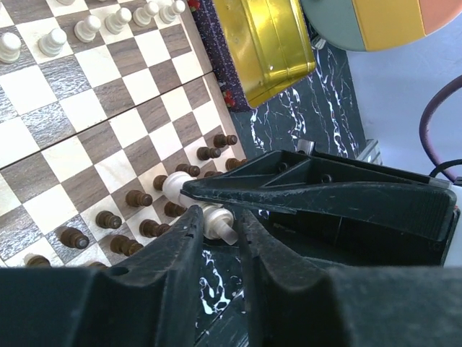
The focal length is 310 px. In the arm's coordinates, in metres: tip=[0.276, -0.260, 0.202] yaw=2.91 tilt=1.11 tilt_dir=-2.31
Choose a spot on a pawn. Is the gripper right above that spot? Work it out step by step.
Pawn: pixel (89, 25)
Spot straight below the gripper: (219, 213)
Offset right in the image ~ -0.010 m
Offset up in the image ~ 0.137 m
Image right, in the arm's axes = (cos(yaw), sin(yaw)) = (cos(2.91), sin(2.91)) = (-0.973, 0.230)
Image up, in the arm's axes = (-sin(yaw), cos(yaw)) = (-0.230, -0.973)
Move = offset right * image right + offset up * image up = -0.010 * (-0.973, 0.230) + 0.137 * (-0.230, -0.973) = (-0.022, -0.136) m
Goal = tip + move = (0.276, -0.260) + (-0.022, -0.136) = (0.254, -0.396) m
Distance to move = sqrt((-0.022)**2 + (-0.136)**2) = 0.138 m
Lined up (within 0.02 m)? 0.138 >= 0.02, so no
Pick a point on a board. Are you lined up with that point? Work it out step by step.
Board: pixel (53, 135)
Spot straight below the gripper: (219, 213)
Offset right in the image ~ -0.028 m
Offset up in the image ~ 0.051 m
Image right, in the arm's axes = (cos(yaw), sin(yaw)) = (cos(2.91), sin(2.91)) = (-0.973, 0.230)
Image up, in the arm's axes = (-sin(yaw), cos(yaw)) = (-0.230, -0.973)
Move = offset right * image right + offset up * image up = -0.028 * (-0.973, 0.230) + 0.051 * (-0.230, -0.973) = (0.016, -0.056) m
Goal = tip + move = (0.276, -0.260) + (0.016, -0.056) = (0.292, -0.316) m
Distance to move = sqrt(0.016**2 + (-0.056)**2) = 0.058 m
Lined up (within 0.02 m)? 0.058 >= 0.02, so no
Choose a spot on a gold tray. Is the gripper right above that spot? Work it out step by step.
Gold tray: pixel (263, 23)
Spot straight below the gripper: (219, 213)
Offset right in the image ~ 0.250 m
Offset up in the image ~ 0.245 m
Image right, in the arm's axes = (cos(yaw), sin(yaw)) = (cos(2.91), sin(2.91)) = (-0.973, 0.230)
Image up, in the arm's axes = (-sin(yaw), cos(yaw)) = (-0.230, -0.973)
Move = offset right * image right + offset up * image up = 0.250 * (-0.973, 0.230) + 0.245 * (-0.230, -0.973) = (-0.300, -0.181) m
Goal = tip + move = (0.276, -0.260) + (-0.300, -0.181) = (-0.024, -0.441) m
Distance to move = sqrt((-0.300)**2 + (-0.181)**2) = 0.350 m
Lined up (within 0.02 m)? 0.350 >= 0.02, so no
